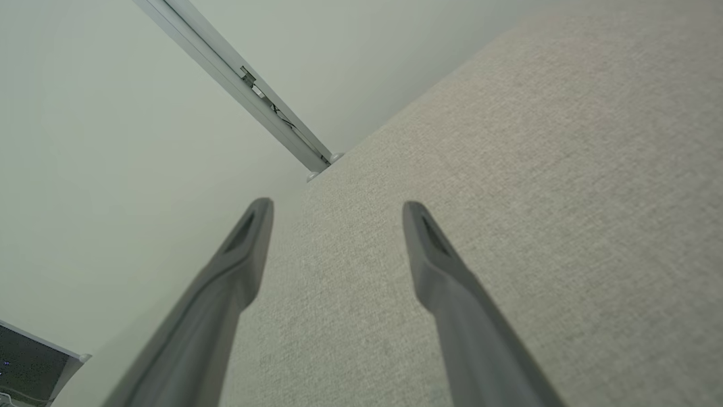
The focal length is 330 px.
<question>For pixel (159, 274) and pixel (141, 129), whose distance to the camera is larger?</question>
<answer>pixel (159, 274)</answer>
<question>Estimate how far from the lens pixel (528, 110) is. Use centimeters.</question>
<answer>It's 25.8cm away.</answer>
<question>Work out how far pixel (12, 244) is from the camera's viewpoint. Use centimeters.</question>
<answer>About 72.7cm.</answer>
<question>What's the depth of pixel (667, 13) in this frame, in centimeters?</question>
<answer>Around 24.0cm.</answer>
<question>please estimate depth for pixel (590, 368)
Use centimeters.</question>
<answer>Looks like 14.2cm.</answer>
